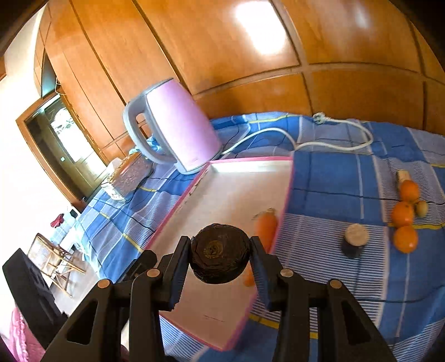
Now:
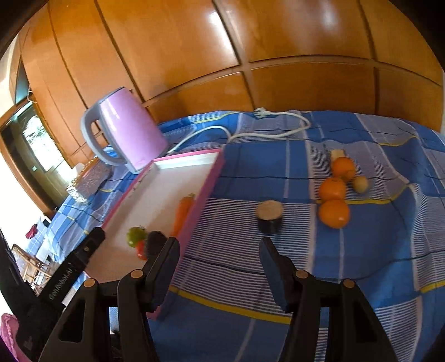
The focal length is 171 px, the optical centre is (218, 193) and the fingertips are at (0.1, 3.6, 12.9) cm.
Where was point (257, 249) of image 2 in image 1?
[344, 275]
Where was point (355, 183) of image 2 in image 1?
[417, 207]
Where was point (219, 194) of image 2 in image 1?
[295, 209]
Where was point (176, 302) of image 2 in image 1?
[257, 331]
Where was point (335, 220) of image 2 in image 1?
[407, 246]
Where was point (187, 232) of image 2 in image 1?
[272, 253]
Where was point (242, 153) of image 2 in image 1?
[313, 164]
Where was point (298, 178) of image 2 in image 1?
[369, 197]
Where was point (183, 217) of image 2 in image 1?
[270, 236]
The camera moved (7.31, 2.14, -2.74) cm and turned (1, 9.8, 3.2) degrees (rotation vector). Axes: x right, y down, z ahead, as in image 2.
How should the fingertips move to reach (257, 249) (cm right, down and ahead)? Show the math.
In image 1: (344, 275)
Lens distortion: too large to triangulate
Depth by eye ~ 18.8 cm
Right of the camera ~ 4.6 cm
Down from the camera ~ 6.6 cm
From the fingertips = (right, down, depth) - fingertips = (4.6, 6.6, 18.8) - (0.1, 3.6, 12.9) = (4.5, 3.0, 5.9) cm
If I closed now, would that point be between the fingertips? no
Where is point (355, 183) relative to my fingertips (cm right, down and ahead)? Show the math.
In image 1: (417, 207)
Lens distortion: too large to triangulate
Depth by eye ~ 18.4 cm
Right of the camera ~ 19.3 cm
Down from the camera ~ -1.4 cm
From the fingertips = (right, down, depth) - fingertips = (19.3, -1.4, 18.4) - (0.1, 3.6, 12.9) = (19.2, -5.0, 5.5) cm
If I closed now, would that point be between the fingertips? no
